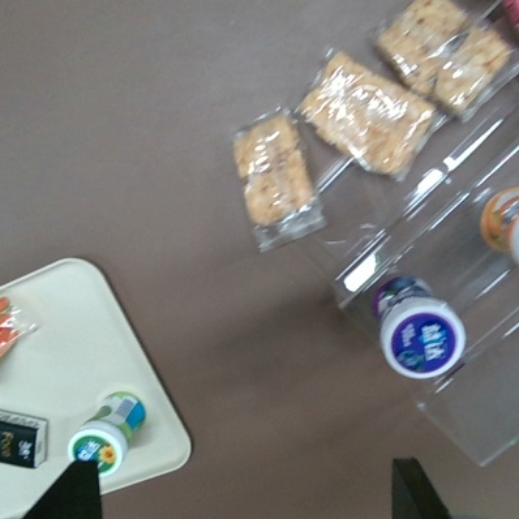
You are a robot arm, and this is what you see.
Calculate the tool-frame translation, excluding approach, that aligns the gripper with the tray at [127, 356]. 16.1 cm left and 6.7 cm down
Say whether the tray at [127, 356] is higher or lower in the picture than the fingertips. higher
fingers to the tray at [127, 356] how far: 42.2 cm
